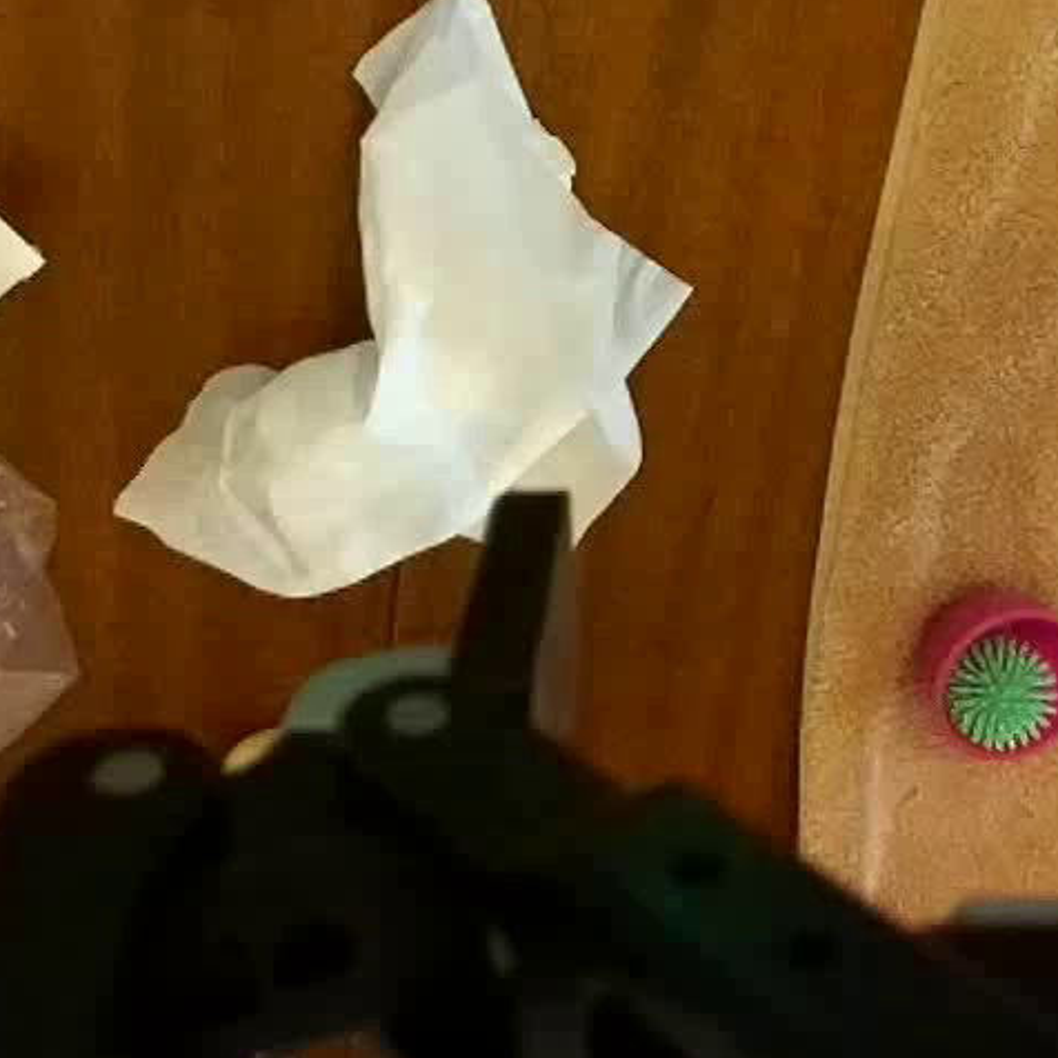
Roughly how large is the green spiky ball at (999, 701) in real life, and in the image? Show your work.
Actual size ≈ 3.9 cm
Endpoints: (978, 745), (1028, 645)
Apparent size = √((1028 − 978)² + (745 − 645)²) = 112 px
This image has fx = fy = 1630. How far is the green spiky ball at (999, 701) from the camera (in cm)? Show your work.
Distance from the camera = focal length × actual size / apparent size = 1630 × 3.9 / 112 = 56.8 cm
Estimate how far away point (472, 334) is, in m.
0.461
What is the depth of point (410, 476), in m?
0.456
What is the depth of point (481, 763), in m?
0.109
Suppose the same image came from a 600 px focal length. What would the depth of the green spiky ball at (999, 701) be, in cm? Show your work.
Distance from the camera = focal length × actual size / apparent size = 600 × 3.9 / 112 = 20.9 cm
